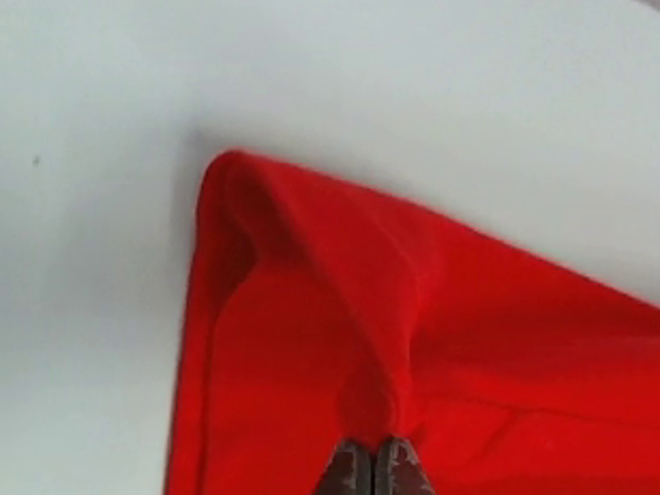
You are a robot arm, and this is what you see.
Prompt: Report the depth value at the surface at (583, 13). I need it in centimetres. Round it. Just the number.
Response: 29

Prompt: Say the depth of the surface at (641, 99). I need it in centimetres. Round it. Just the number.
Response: 32

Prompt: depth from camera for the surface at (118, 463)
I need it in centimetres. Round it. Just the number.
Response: 18

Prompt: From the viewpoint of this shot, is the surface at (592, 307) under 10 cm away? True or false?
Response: false

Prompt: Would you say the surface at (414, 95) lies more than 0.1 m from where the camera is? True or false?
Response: true

